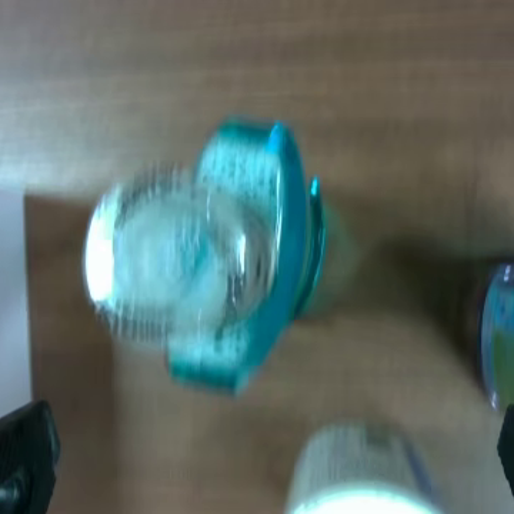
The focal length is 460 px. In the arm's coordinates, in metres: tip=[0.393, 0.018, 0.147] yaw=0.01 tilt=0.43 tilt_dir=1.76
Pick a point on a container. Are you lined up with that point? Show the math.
Container: pixel (359, 473)
Where the gripper would land: (314, 319)
Error right in the picture ≈ 0.021 m
Error up in the picture ≈ -0.056 m
Picture right, in the arm's axes = (cos(yaw), sin(yaw)) = (cos(0.01), sin(0.01)) = (1.000, 0.010)
Picture up, in the arm's axes = (-sin(yaw), cos(yaw)) = (-0.010, 1.000)
Move = error right · picture right + error up · picture up = 0.021 · (1.000, 0.010) + (-0.056) · (-0.010, 1.000) = (0.022, -0.056) m
Goal = tip + move = (0.393, 0.018) + (0.022, -0.056) = (0.415, -0.038) m
Length of the move = √(0.022² + (-0.056)²) = 0.060 m
Lined up (within 0.02 m)? 0.060 ≥ 0.02, so no
